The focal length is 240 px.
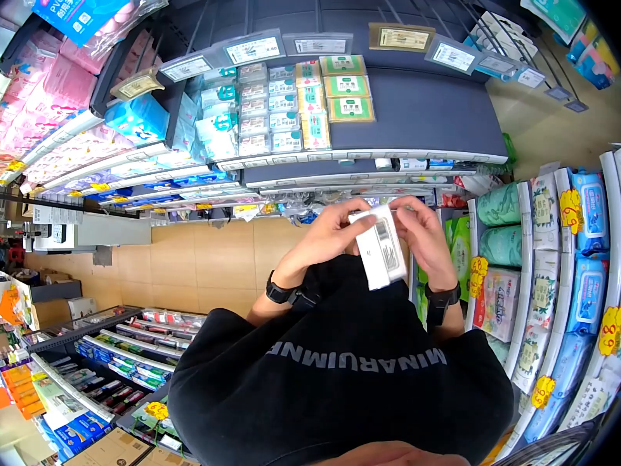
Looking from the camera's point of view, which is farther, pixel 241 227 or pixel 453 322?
pixel 241 227

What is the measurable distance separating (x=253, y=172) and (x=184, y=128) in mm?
351

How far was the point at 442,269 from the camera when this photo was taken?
1.143ft

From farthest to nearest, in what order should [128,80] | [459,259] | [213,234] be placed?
[213,234]
[459,259]
[128,80]

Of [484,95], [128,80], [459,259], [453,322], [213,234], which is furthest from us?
[213,234]

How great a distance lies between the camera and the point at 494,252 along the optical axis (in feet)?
2.26

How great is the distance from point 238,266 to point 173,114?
1409mm

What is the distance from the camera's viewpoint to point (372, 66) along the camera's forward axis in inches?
21.20

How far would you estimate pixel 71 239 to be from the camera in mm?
903

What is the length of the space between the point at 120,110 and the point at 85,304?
2537 millimetres

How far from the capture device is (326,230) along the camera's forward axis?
0.34 metres

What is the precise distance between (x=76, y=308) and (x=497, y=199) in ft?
10.36

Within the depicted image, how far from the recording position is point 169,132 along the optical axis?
16.43 inches

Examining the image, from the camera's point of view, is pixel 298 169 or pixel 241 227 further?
pixel 241 227

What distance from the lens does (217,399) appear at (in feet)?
0.64

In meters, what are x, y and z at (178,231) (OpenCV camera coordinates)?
(-1.044, -0.010, 1.698)

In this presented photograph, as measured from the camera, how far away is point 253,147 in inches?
22.27

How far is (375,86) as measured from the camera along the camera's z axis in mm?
541

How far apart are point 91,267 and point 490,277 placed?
10.310ft

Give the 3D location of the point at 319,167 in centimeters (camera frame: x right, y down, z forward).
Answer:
(3.1, -21.2, 76.8)

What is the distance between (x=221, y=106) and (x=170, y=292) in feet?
5.56

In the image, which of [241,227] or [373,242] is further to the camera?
[241,227]

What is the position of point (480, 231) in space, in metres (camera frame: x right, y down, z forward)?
(0.692, -0.007, 0.797)
